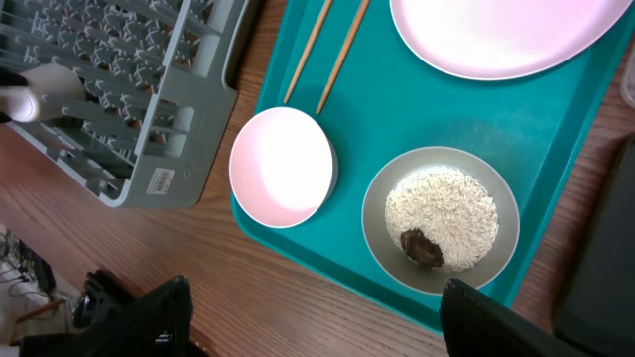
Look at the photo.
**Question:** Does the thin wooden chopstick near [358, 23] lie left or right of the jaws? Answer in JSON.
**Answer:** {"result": "right"}

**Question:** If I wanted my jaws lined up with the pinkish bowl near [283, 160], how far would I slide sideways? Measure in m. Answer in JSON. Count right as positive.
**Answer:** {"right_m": -0.037}

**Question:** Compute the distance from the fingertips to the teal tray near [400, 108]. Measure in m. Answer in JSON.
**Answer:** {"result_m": 0.257}

